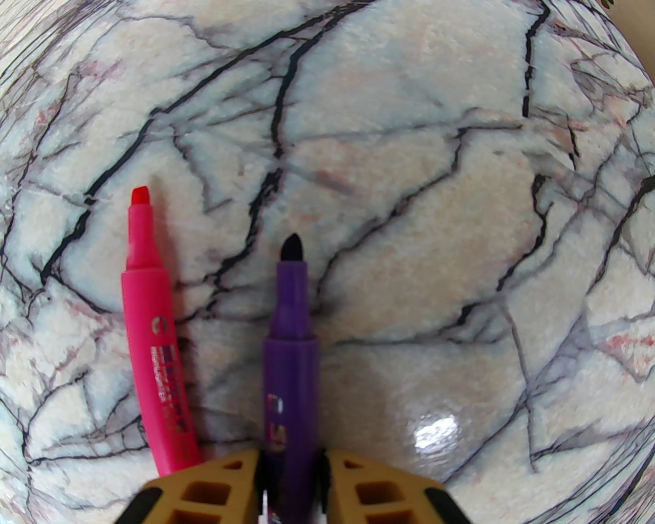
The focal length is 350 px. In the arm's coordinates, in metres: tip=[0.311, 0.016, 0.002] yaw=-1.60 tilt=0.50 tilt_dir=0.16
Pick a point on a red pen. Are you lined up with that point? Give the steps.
Red pen: at (144, 281)
Going straight down, the gripper lands at: (302, 436)
Offset right in the picture ≈ -0.042 m
Offset up in the picture ≈ 0.045 m
Picture right, in the arm's axes = (cos(yaw), sin(yaw)) = (cos(-1.60), sin(-1.60)) = (-0.029, -1.000)
Picture up, in the arm's axes = (-sin(yaw), cos(yaw)) = (1.000, -0.029)
Move = offset right · picture right + offset up · picture up = -0.042 · (-0.029, -1.000) + 0.045 · (1.000, -0.029) = (0.046, 0.041) m
Goal = tip + move = (0.311, 0.016) + (0.046, 0.041) = (0.357, 0.057) m
Length of the move = √(0.046² + 0.041²) = 0.062 m
Lined up (within 0.02 m)? 0.062 ≥ 0.02, so no
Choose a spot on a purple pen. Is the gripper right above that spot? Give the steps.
Purple pen: at (292, 353)
Going straight down, the gripper lands at: (302, 436)
Offset right in the picture ≈ -0.002 m
Offset up in the picture ≈ 0.028 m
Picture right, in the arm's axes = (cos(yaw), sin(yaw)) = (cos(-1.60), sin(-1.60)) = (-0.029, -1.000)
Picture up, in the arm's axes = (-sin(yaw), cos(yaw)) = (1.000, -0.029)
Move = offset right · picture right + offset up · picture up = -0.002 · (-0.029, -1.000) + 0.028 · (1.000, -0.029) = (0.028, 0.001) m
Goal = tip + move = (0.311, 0.016) + (0.028, 0.001) = (0.339, 0.017) m
Length of the move = √(0.028² + 0.001²) = 0.028 m
Lined up (within 0.02 m)? 0.028 ≥ 0.02, so no
